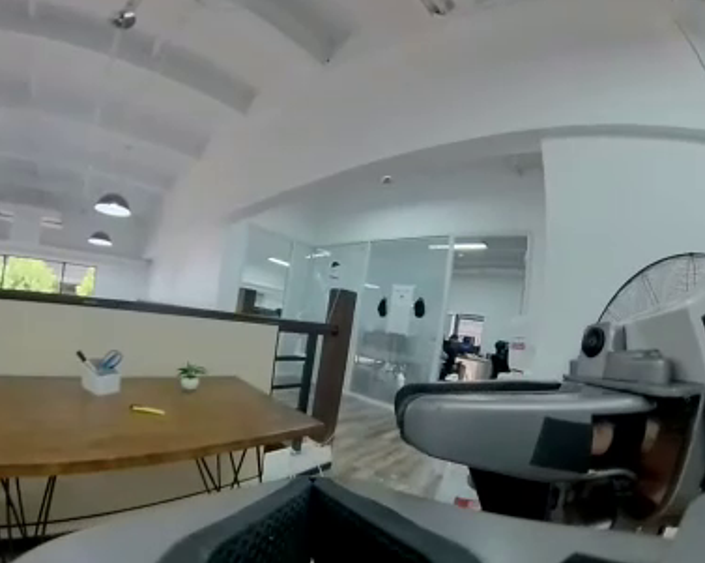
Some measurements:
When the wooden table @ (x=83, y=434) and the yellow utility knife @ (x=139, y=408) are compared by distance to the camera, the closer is the wooden table.
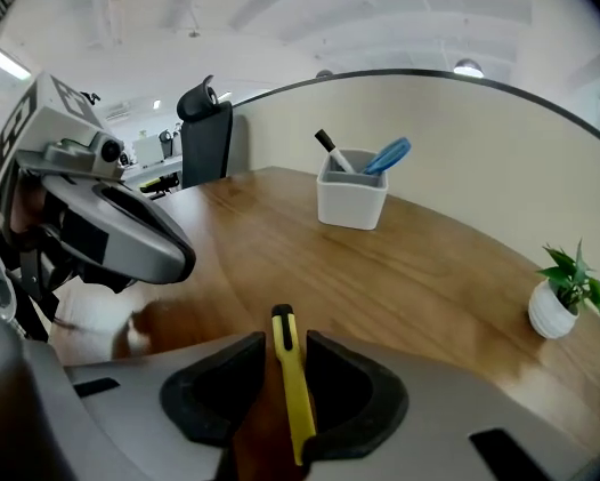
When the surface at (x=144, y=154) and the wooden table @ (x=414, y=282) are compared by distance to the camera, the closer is the wooden table @ (x=414, y=282).
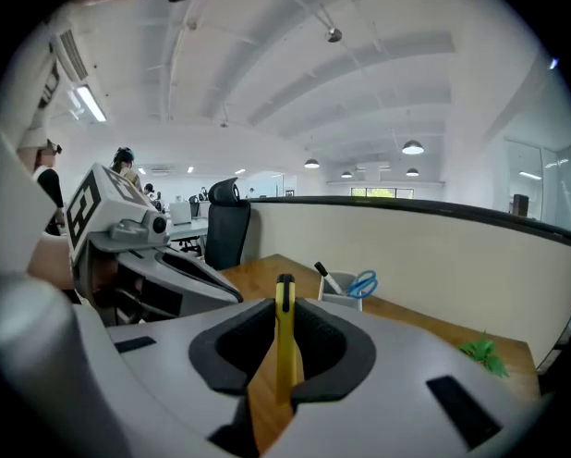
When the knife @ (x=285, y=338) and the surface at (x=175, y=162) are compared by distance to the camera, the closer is the knife @ (x=285, y=338).
